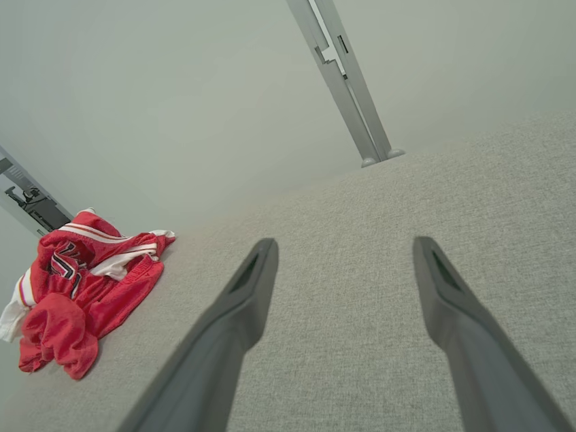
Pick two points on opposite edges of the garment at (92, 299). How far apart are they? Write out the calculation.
Real span ≈ 14.9 cm
Edges: (30, 265), (127, 318)
Apparent span = √((127 - 30)² + (318 - 265)²) = 111 px
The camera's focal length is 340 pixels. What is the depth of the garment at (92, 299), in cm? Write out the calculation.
Depth = focal length × real span / apparent span = 340 × 14.9 / 111 = 45.6 cm
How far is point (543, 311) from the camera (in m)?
0.193
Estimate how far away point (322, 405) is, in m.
0.214
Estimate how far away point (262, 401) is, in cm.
23.7
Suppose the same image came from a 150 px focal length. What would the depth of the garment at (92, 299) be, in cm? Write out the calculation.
Depth = focal length × real span / apparent span = 150 × 14.9 / 111 = 20.1 cm
